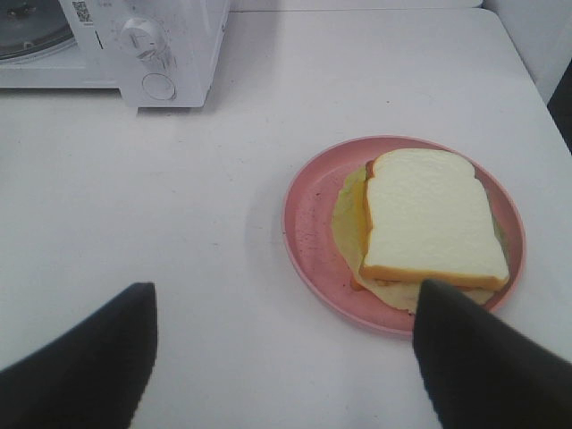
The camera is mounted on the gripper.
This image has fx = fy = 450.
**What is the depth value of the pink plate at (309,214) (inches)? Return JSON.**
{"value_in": 17.1}

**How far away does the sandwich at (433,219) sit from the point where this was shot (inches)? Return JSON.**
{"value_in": 14.5}

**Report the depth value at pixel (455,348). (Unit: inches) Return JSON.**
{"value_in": 3.8}

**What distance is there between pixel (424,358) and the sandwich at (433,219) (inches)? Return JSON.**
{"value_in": 10.6}

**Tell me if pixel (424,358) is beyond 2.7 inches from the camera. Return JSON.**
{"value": true}

